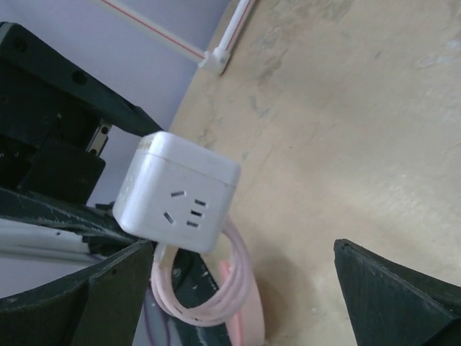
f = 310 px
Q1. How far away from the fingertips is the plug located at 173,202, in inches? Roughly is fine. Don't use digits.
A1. Two inches

